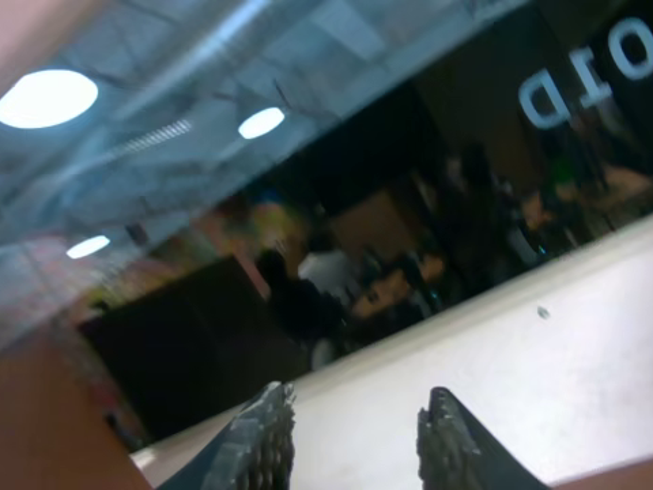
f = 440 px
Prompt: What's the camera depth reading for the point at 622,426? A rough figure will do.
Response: ~76 cm

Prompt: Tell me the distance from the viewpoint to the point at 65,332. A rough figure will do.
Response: ~128 cm

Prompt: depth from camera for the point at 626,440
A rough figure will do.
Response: ~76 cm

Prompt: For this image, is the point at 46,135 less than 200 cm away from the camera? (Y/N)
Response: Y

